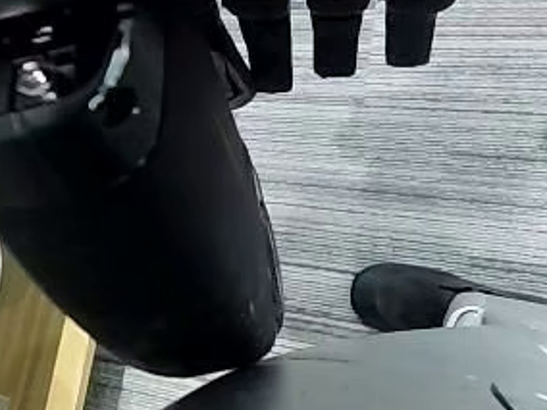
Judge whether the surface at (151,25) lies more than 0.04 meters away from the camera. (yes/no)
Yes
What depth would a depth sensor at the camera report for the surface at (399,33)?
0.127 meters
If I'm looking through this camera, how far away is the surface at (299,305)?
0.592 meters
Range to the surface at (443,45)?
0.583 meters
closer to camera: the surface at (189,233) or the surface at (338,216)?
The surface at (189,233)
